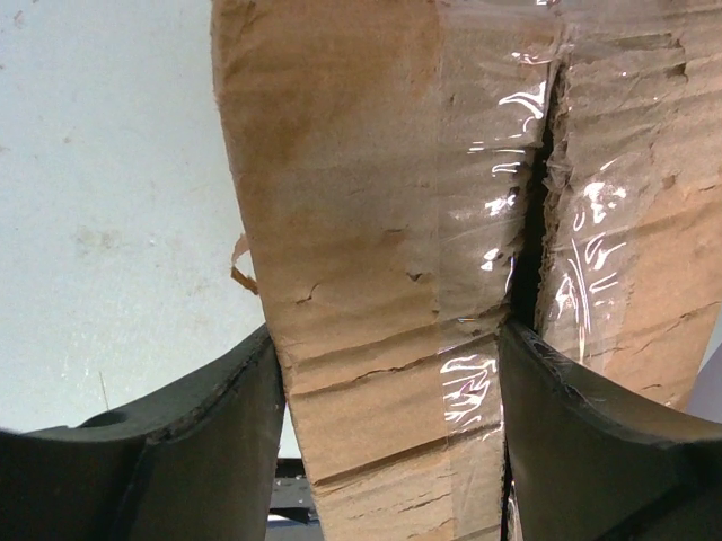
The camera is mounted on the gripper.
### closest to cam between the spot at [298, 353] and the spot at [90, 111]?
spot at [298, 353]

### Quick sanity check: the spot at [649, 76] more than 0.19m out from the camera? (yes/no)
no

### What's the depth of the spot at [166, 453] in this frame, in m? Number only.
0.069

### What's the distance to the spot at [184, 26] from the camera position, in m? Number only.
0.256

### For the log: distance between the spot at [390, 435] and the spot at [166, 453], in m? Number only.
0.084

### What's the additional depth of the spot at [390, 435] compared with the spot at [197, 374], in m? Number only.
0.039

### Judging from the image, how far is the spot at [298, 353] from the spot at [184, 26], in m? Number only.
0.211

### I'm wondering how far the spot at [197, 374] is from the spot at [90, 111]. (in m) Number only.
0.216

